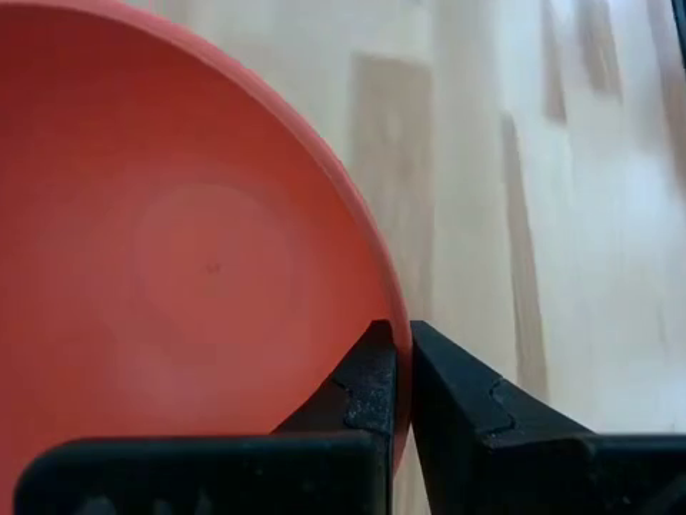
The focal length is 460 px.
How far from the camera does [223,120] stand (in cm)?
11.5

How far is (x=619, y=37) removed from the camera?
1.059 ft

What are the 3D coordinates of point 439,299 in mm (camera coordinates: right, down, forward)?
(51, 22, 240)

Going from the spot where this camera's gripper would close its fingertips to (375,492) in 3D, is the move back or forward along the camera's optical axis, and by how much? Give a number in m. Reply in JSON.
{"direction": "back", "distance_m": 0.072}

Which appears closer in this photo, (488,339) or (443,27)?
(488,339)

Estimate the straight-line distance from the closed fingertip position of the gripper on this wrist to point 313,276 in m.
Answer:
0.03

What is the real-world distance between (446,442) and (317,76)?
0.24 meters

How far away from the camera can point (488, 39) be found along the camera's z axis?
11.67 inches

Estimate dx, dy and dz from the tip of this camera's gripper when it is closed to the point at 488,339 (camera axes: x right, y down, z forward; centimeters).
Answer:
(6.2, 2.3, 13.0)

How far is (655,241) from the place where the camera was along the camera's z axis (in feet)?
0.92

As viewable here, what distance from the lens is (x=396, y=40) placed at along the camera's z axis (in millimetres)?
283

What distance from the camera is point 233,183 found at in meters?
0.13

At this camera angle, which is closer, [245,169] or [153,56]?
[153,56]

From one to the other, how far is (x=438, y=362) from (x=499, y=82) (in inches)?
10.16

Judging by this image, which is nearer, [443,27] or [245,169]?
[245,169]

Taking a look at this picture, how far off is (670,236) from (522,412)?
289 mm

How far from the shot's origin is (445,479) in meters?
0.07

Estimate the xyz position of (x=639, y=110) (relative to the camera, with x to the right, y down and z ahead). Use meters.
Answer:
(0.203, -0.100, 0.308)

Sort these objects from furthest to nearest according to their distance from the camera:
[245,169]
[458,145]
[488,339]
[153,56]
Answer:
[458,145] → [488,339] → [245,169] → [153,56]

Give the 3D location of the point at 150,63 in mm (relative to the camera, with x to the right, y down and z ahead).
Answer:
(-43, -43, 105)

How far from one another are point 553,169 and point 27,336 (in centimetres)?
27.4

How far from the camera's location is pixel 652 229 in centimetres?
28.3

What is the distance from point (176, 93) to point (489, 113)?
21.9 cm

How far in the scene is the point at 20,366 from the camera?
0.13m

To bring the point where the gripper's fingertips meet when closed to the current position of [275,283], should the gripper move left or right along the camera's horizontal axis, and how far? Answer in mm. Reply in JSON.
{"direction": "left", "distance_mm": 33}

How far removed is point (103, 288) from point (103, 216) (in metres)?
0.02

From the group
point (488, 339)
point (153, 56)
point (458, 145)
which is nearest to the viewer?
point (153, 56)
